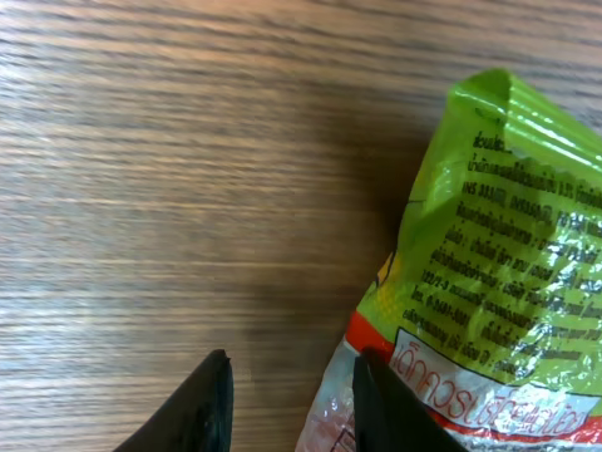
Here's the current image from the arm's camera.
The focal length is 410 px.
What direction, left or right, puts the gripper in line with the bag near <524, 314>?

Right

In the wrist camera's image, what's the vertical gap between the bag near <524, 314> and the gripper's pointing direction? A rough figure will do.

23 millimetres up

